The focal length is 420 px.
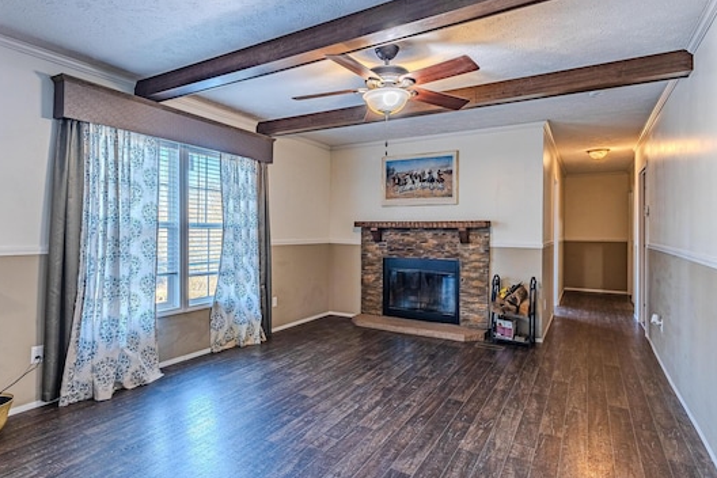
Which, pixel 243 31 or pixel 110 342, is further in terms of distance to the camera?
pixel 110 342

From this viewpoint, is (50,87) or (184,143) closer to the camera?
(50,87)

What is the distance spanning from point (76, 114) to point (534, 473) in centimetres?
380

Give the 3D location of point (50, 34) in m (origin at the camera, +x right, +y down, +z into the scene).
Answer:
(-2.05, -1.36, 2.71)

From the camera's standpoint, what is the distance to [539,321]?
4.95 m

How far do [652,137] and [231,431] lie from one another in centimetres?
512

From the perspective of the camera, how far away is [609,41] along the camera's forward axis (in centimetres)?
284

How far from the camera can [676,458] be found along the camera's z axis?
249 cm

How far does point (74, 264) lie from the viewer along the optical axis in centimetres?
307

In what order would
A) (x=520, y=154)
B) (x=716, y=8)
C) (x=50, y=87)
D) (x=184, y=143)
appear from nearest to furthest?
1. (x=716, y=8)
2. (x=50, y=87)
3. (x=184, y=143)
4. (x=520, y=154)

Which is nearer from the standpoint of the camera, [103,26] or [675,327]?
[103,26]

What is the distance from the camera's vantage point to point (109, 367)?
3.26 m

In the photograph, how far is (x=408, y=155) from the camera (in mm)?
5737

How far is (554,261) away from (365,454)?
5.52m

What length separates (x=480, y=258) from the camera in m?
5.27

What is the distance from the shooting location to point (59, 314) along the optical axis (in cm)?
302

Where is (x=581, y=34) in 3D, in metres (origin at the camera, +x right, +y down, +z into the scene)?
(1.47, -1.34, 2.74)

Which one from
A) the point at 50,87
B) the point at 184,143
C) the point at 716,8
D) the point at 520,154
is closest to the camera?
the point at 716,8

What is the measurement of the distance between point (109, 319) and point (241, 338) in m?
1.55

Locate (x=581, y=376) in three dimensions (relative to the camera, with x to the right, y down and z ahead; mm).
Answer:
(2006, 1237, 3825)

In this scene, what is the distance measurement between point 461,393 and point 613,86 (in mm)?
2665

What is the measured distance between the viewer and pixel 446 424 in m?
2.87

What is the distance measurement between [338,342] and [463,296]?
171 cm
